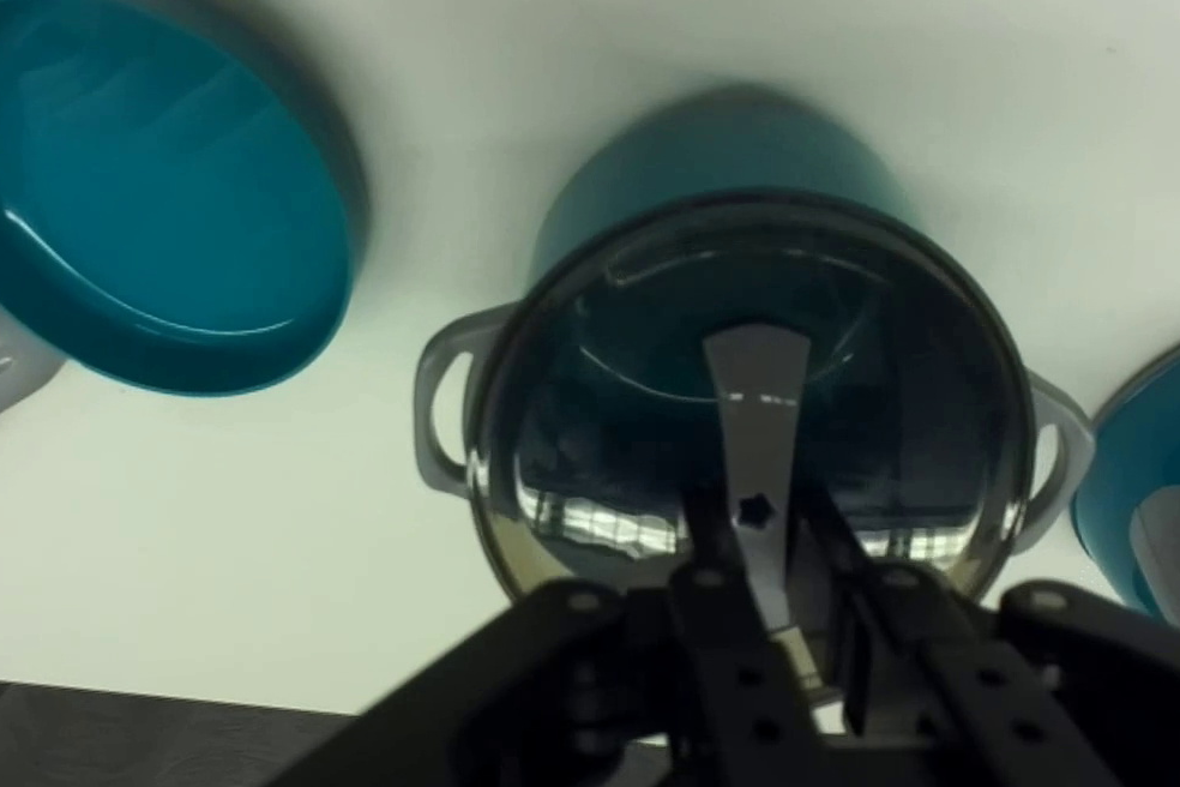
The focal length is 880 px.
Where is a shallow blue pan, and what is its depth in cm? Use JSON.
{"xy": [133, 166], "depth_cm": 24.7}
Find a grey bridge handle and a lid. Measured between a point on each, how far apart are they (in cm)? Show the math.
Grey bridge handle: pixel (0, 364), depth ~ 27.0 cm
Lid: pixel (763, 295), depth ~ 16.3 cm
Offset across the image ~ 21.2 cm
Depth offset = 27.0 - 16.3 = 10.7 cm
Straight-line distance = sqrt(offset across the image**2 + depth offset**2) = sqrt(21.2**2 + 10.7**2) = 23.7 cm
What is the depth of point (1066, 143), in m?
0.228
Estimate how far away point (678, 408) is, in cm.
17.5
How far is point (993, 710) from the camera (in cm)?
9.2
